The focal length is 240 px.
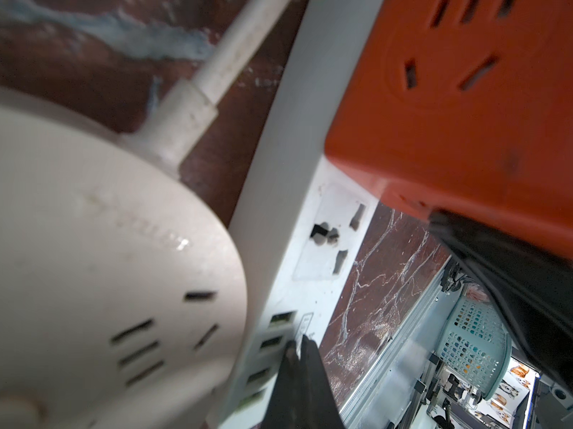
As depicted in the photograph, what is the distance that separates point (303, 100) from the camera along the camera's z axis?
79 mm

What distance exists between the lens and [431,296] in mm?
471

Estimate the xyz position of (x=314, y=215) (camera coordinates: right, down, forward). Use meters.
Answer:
(0.009, 0.000, 0.077)

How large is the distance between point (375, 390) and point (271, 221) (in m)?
0.412

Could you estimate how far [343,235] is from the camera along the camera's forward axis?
0.302 feet

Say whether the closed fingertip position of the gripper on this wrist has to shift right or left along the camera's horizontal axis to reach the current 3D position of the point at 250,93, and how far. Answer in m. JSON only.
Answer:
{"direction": "left", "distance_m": 0.018}

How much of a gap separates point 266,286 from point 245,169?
0.134 feet

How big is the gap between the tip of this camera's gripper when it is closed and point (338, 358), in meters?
0.160

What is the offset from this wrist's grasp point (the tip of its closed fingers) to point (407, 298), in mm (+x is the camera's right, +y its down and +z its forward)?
(173, 66, 248)

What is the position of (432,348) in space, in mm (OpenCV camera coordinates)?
(476, 410, 759)

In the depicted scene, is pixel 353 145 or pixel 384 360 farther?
pixel 384 360

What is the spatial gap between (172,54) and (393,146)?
0.200 feet

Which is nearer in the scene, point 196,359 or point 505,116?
point 505,116

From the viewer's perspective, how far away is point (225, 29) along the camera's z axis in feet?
0.234

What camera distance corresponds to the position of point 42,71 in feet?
0.170

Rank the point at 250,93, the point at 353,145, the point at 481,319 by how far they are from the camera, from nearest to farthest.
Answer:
the point at 353,145
the point at 250,93
the point at 481,319

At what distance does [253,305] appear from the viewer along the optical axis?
0.078 m

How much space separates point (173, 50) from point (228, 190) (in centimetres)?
4.1

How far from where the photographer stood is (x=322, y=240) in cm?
8.4

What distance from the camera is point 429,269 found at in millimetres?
387

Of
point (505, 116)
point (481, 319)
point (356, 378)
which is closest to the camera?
point (505, 116)

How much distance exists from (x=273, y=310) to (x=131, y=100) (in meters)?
0.069

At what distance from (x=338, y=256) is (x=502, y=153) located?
0.207 feet

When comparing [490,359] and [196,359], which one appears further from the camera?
[490,359]

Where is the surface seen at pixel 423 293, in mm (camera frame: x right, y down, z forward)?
(240, 130, 410)

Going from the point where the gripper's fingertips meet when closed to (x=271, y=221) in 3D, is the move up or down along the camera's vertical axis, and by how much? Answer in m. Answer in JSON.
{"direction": "up", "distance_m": 0.048}

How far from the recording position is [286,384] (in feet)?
0.232
